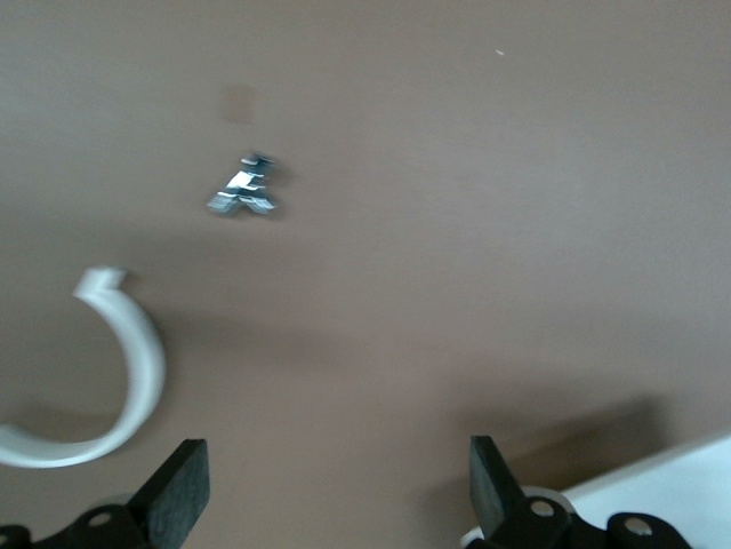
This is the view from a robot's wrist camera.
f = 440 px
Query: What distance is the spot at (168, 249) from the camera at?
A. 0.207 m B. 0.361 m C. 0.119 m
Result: B
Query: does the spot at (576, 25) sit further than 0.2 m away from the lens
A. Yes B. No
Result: A
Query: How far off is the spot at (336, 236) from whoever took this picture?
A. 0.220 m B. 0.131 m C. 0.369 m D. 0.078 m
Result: C
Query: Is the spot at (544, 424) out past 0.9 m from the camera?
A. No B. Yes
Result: A
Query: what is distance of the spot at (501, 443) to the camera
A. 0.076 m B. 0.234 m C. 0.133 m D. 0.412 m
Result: D
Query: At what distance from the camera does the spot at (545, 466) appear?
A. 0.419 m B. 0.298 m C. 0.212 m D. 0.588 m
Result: A
